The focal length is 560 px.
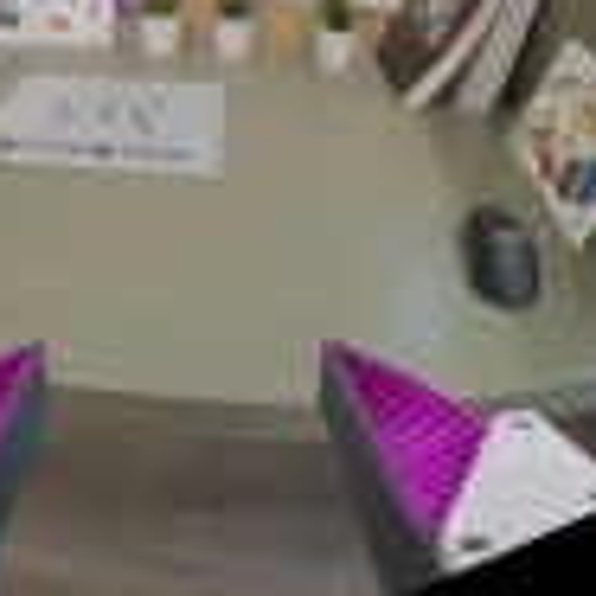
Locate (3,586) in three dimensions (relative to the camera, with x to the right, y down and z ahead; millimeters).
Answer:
(-473, 579, 823)

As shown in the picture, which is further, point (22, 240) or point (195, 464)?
point (195, 464)

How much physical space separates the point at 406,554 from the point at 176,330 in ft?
0.996

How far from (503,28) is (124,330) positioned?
0.548 meters

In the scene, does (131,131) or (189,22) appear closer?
(131,131)

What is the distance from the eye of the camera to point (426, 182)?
0.542 metres

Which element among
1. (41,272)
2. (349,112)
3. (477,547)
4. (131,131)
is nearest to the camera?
(477,547)

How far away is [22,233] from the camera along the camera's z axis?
1.359 feet

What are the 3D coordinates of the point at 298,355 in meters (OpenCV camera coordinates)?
(0.001, 0.039, 0.376)

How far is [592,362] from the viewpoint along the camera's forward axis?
1.295 feet

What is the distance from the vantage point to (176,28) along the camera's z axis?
0.678 meters

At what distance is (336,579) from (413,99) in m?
0.845

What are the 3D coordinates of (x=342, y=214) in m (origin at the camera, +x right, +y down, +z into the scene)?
(0.040, -0.071, 0.490)

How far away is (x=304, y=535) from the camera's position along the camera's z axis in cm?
102.8

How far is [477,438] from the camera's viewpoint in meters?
0.114

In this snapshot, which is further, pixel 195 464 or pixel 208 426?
pixel 195 464

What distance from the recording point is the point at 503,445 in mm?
109

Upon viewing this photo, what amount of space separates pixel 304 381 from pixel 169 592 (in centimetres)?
76.2

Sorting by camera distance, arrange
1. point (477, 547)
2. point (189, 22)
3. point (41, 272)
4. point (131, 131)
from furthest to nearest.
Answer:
1. point (189, 22)
2. point (131, 131)
3. point (41, 272)
4. point (477, 547)

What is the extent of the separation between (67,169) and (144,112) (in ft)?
0.441

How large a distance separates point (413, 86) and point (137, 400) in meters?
0.503

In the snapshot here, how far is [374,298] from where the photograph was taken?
424 mm

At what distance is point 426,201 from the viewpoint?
518 millimetres
